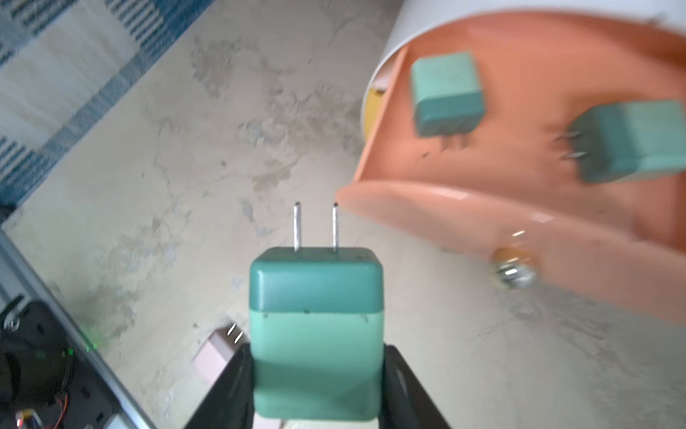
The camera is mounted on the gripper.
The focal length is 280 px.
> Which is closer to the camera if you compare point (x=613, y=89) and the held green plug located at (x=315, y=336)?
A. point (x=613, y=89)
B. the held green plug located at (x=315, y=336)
B
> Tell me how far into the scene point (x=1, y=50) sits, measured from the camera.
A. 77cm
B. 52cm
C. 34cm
C
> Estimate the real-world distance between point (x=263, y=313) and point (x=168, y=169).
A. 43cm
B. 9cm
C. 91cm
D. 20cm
A
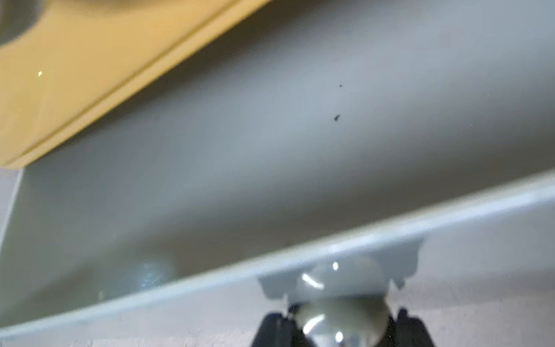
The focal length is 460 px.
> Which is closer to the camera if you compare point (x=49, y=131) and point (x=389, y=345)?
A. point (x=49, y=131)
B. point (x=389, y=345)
B
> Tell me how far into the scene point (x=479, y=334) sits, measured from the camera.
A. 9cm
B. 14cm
B
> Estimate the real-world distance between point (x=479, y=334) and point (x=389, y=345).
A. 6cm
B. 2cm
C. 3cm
A
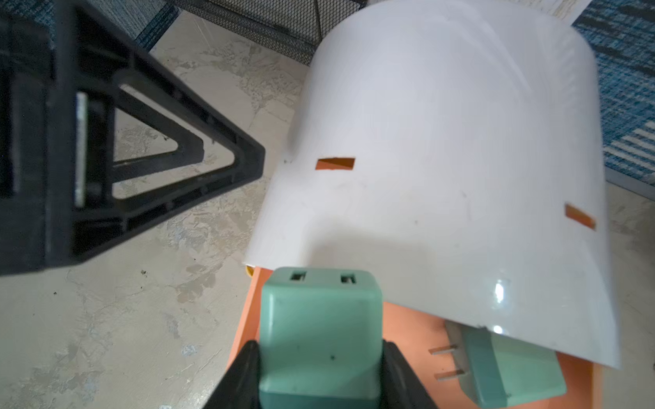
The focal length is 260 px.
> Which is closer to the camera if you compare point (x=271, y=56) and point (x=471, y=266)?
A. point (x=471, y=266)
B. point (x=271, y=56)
A
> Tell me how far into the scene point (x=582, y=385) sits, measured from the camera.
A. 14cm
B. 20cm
A
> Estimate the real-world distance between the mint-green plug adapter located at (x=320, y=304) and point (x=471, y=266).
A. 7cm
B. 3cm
A
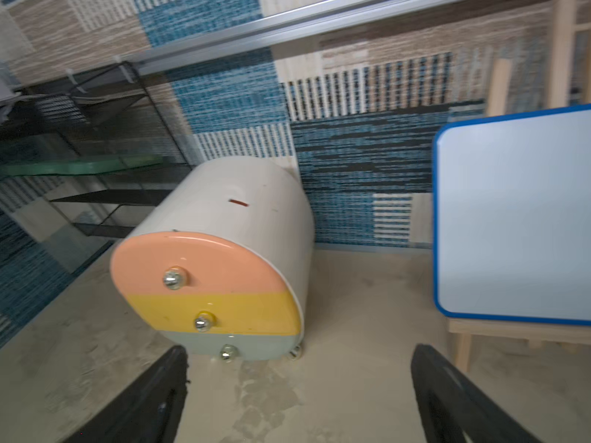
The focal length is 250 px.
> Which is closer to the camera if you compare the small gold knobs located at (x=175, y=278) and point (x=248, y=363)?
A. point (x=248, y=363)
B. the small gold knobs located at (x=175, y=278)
B
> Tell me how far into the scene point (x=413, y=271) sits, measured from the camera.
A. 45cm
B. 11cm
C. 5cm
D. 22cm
A
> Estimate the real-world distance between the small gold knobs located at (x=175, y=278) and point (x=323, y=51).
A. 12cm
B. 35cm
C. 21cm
B
